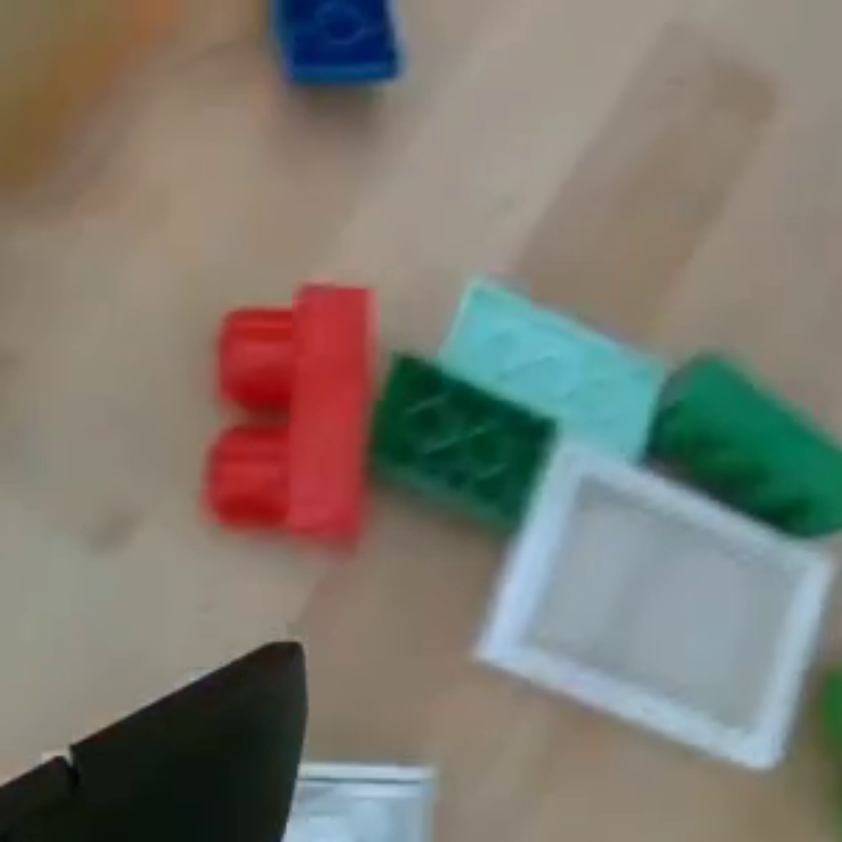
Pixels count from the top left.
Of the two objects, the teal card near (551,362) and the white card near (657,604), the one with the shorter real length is the teal card.
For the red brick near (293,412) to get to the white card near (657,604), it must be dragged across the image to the right.
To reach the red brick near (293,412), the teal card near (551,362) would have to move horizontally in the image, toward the left.
